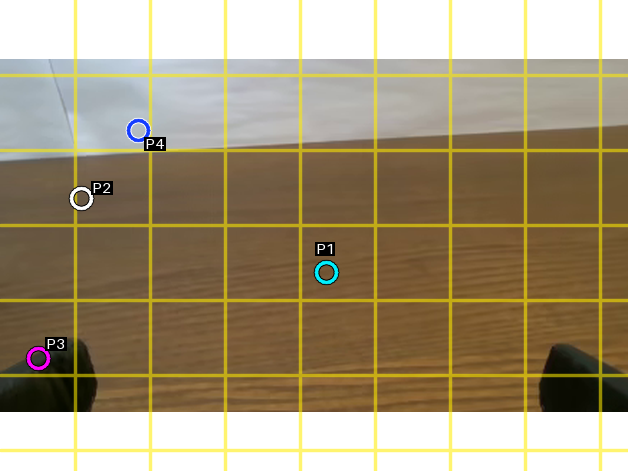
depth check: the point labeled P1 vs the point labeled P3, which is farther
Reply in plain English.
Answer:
The point labeled P1 is the more distant one.
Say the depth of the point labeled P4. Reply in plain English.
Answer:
Estimated at 59.7 centimetres.
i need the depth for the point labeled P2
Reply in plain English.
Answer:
That's 51.2 centimetres.
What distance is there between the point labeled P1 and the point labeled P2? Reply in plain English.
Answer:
Around 29.6 centimetres, point to point.
